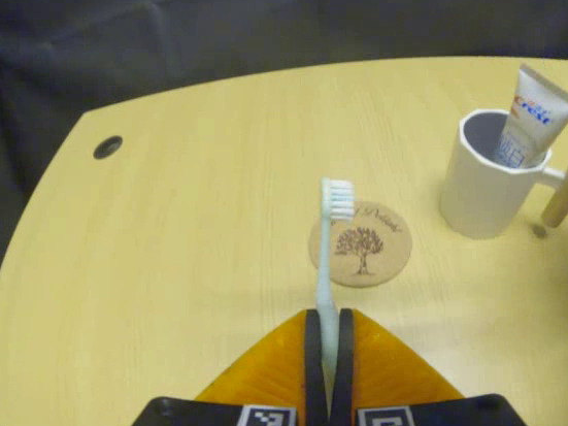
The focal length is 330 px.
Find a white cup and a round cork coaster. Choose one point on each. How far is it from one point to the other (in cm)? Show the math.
White cup: pixel (482, 193), depth ≈ 25.1 cm
Round cork coaster: pixel (368, 239), depth ≈ 30.2 cm
Difference across the image ≈ 10.3 cm
Depth difference = 30.2 - 25.1 = 5.1 cm
Straight-line distance = √(difference across the image² + depth difference²) = √(10.3² + 5.1²) = 11.5 cm
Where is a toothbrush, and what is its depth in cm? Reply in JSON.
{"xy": [336, 190], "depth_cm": 15.5}
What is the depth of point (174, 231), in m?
0.333
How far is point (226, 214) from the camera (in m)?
0.345
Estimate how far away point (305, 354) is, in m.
0.096
